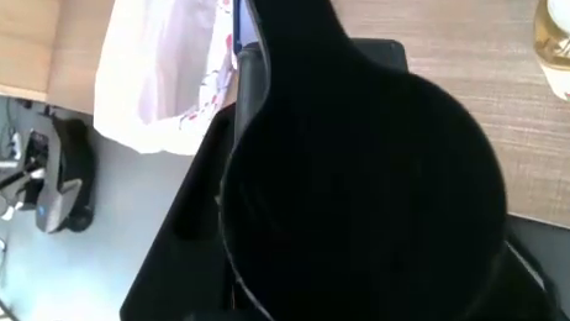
Which one's nearer, the spot at pixel 43,193 or the spot at pixel 37,94? -> The spot at pixel 37,94.
depth check: the spot at pixel 172,141 beyond the spot at pixel 91,238? (Y/N) -> N.
please estimate depth for the spot at pixel 47,150
Round it. -> 2.1 m.
Tell me how far into the scene the spot at pixel 105,183 sits, measured from the camera. Round it. -> 2.1 m.
Give an estimate of the distance between the spot at pixel 126,83 and the spot at pixel 37,94. Round it. -> 0.5 m.
